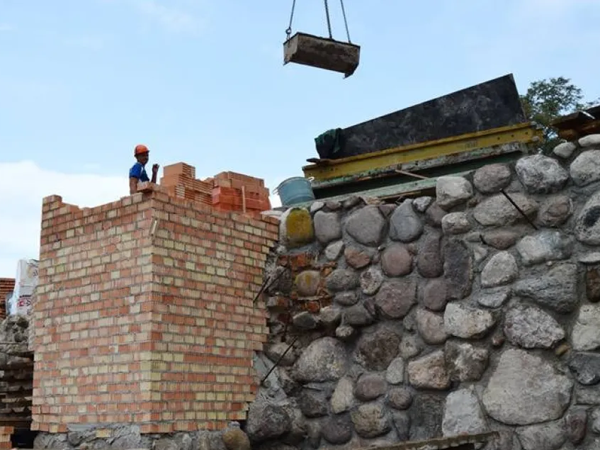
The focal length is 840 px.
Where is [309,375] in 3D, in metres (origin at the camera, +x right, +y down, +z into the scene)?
(0.08, 1.21, 6.74)

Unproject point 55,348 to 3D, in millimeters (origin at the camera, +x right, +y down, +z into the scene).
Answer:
(-1925, 971, 6549)

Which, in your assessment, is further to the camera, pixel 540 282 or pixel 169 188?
pixel 169 188

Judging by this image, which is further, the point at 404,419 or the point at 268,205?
the point at 268,205

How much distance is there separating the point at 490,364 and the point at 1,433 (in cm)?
391

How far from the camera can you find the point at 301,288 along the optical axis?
695 centimetres

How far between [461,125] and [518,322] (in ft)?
8.09

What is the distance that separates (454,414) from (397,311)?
2.89ft

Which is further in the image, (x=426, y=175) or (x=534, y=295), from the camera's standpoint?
(x=426, y=175)

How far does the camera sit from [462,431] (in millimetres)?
5846

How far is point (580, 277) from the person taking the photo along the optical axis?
220 inches

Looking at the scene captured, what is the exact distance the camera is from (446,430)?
5.94m

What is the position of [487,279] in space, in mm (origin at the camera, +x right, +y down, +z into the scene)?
(1310, 381, 5944)

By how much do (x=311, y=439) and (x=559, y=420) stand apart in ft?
6.54

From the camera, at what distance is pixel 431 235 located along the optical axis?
6336 mm

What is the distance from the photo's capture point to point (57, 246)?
6.77 meters

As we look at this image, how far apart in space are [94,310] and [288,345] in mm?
1605

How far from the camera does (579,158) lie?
19.0 ft

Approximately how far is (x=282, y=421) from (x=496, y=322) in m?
1.89

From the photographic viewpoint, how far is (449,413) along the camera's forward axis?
5.96 metres

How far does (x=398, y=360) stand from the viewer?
6.32 meters
